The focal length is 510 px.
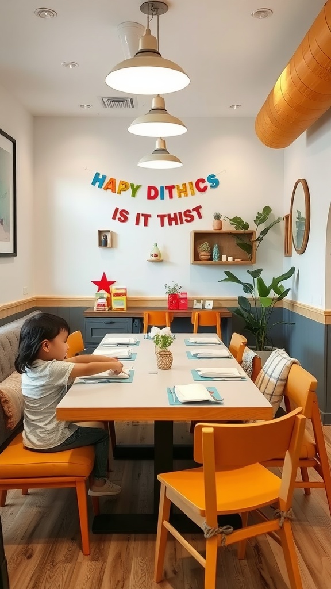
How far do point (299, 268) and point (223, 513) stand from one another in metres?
3.68

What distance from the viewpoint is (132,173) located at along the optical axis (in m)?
5.80

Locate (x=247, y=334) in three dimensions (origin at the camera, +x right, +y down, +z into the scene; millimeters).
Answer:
(953, 465, 5914)

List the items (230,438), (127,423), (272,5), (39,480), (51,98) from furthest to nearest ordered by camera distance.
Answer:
(51,98)
(127,423)
(272,5)
(39,480)
(230,438)

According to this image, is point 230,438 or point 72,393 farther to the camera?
point 72,393

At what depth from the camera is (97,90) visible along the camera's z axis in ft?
15.8

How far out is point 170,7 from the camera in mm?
3266

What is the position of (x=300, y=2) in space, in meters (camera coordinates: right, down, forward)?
(0.85, -1.84, 3.20)

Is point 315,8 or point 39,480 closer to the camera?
point 39,480

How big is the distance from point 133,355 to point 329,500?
1.37 metres

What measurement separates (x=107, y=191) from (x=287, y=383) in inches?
147

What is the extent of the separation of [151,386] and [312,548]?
109 centimetres

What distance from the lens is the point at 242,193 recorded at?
582 cm

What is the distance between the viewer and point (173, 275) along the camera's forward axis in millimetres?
5879

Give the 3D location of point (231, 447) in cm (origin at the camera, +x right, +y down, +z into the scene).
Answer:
(22, 50, 167)

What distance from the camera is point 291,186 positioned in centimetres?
548

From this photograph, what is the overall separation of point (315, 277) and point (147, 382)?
2605 mm

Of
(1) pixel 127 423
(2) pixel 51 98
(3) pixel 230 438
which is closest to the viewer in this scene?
(3) pixel 230 438

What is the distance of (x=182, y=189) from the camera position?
19.0ft

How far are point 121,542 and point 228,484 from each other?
29.9 inches

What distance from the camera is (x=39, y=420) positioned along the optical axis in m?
2.47

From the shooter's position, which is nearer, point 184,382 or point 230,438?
point 230,438

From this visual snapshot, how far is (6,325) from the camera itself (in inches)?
166
